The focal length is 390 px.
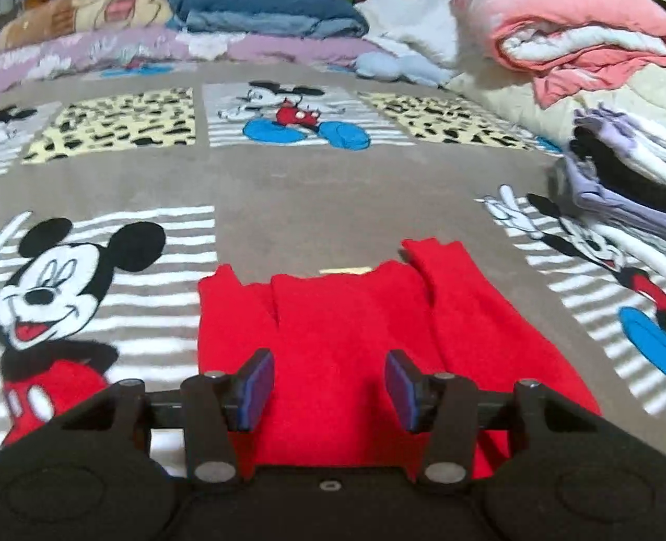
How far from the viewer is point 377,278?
299 mm

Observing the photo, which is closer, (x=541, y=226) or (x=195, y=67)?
(x=541, y=226)

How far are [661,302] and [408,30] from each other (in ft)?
3.42

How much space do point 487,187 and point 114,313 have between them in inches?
17.59

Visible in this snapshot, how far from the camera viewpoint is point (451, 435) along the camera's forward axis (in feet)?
0.23

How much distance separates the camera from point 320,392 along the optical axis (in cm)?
21.5

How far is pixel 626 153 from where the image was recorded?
365 mm

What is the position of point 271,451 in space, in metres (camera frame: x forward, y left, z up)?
(0.184, 0.031, -0.093)

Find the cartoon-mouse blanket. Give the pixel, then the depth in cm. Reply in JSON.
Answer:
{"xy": [278, 192], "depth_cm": 38.8}

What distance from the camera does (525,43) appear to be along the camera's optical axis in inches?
26.24

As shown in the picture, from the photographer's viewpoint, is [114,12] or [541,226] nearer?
[541,226]

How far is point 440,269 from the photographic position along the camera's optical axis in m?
0.30

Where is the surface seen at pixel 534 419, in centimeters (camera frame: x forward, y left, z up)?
(7.2, -4.4, -3.2)

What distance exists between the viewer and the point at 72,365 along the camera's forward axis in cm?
20.0

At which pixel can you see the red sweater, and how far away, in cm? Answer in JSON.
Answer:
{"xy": [354, 329], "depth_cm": 25.1}

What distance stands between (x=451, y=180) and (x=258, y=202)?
0.25 m

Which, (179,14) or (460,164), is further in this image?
(179,14)

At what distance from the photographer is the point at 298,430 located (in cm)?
19.5

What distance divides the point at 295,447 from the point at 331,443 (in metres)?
0.02
